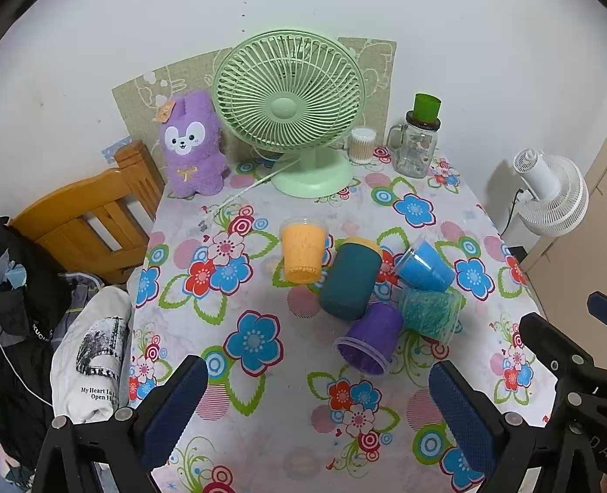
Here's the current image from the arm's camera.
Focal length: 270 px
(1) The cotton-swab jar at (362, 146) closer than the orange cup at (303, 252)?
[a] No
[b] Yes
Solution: a
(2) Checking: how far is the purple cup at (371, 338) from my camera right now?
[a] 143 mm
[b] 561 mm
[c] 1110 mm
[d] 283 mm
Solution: d
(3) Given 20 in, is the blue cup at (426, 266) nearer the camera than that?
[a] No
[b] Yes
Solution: b
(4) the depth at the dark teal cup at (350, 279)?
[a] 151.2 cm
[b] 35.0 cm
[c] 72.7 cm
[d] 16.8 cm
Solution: b
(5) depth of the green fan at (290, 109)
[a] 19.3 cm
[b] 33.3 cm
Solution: b
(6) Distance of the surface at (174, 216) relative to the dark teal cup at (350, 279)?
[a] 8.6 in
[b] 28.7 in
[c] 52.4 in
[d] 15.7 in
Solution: d
